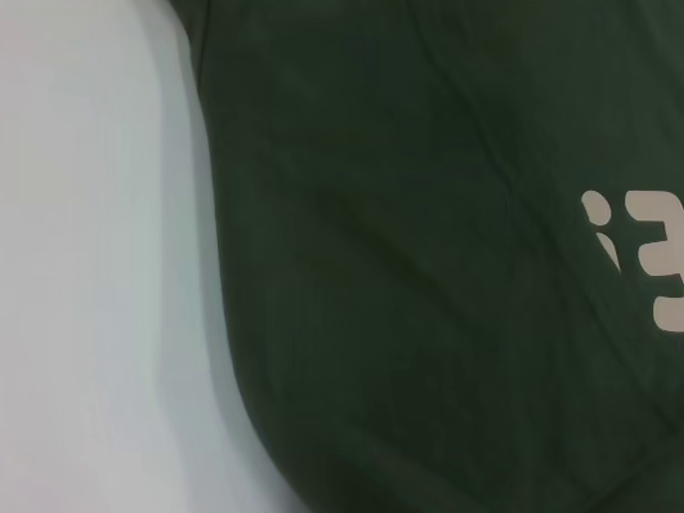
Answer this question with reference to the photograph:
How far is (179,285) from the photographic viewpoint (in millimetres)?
206

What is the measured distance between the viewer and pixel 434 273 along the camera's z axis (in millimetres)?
241

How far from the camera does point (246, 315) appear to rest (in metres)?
0.208

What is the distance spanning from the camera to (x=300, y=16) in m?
0.247

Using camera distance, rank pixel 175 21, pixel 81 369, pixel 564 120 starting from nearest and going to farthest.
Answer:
1. pixel 81 369
2. pixel 175 21
3. pixel 564 120

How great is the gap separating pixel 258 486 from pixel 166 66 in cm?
12.0

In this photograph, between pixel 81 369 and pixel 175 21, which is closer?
pixel 81 369

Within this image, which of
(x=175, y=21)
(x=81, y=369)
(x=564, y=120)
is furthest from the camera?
(x=564, y=120)

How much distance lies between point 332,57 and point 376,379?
0.102m

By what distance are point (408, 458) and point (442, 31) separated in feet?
0.486

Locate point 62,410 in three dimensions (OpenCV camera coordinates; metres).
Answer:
(-0.066, 0.036, 0.183)

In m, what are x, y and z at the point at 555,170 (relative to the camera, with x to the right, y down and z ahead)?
(0.076, -0.030, 0.282)

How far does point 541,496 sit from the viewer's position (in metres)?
0.231

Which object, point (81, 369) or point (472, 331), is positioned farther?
point (472, 331)

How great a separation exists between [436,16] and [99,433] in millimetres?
180

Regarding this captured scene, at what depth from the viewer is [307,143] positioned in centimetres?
23.3

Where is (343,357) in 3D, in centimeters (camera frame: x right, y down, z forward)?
(0.0, 2.8, 21.5)

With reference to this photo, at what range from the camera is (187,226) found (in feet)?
0.698

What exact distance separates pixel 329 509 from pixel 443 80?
0.147 m

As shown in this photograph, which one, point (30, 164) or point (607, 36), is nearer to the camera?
point (30, 164)

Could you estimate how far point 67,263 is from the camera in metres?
0.195

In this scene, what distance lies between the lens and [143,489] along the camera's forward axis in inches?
7.31

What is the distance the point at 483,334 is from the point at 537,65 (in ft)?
0.366
